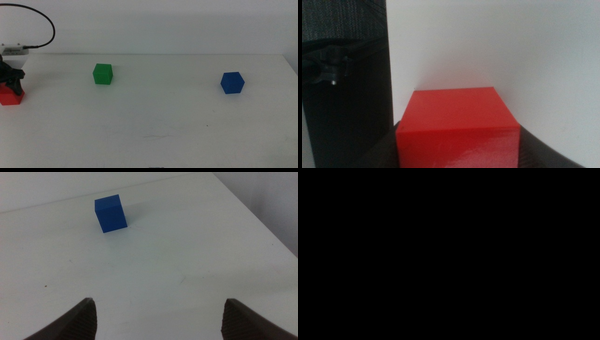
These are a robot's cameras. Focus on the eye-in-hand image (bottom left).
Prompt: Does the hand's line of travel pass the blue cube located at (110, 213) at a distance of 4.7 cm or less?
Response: No.

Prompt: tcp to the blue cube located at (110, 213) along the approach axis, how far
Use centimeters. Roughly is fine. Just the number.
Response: 31

